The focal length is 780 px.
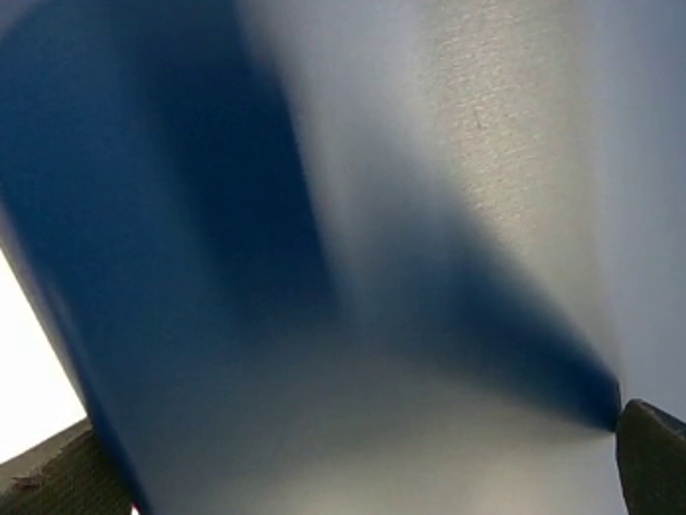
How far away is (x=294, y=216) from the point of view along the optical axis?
112 mm

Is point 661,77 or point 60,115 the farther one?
point 661,77

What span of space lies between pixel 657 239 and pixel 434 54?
0.055 metres

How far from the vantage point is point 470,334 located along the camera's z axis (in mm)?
128

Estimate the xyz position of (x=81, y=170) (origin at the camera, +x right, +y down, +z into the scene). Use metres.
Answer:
(-0.033, -0.011, 0.101)

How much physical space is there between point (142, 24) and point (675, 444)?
0.316ft

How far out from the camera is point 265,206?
11.0 centimetres

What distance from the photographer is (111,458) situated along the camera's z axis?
127 millimetres

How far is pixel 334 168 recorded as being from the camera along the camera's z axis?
111mm

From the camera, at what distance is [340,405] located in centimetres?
12.6

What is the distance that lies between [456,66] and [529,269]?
0.036m

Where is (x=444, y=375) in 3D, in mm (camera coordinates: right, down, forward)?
(17, 20, 130)

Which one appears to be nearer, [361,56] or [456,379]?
[361,56]

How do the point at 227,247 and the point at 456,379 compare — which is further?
the point at 456,379

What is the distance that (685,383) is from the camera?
0.148 meters

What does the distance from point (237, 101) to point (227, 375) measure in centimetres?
4.1

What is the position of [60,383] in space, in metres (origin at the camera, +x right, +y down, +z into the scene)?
(-0.064, 0.029, 0.179)

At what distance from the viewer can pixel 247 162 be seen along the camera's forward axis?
107 millimetres

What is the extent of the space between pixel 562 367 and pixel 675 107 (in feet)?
0.158

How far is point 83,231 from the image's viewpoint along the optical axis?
0.104 meters
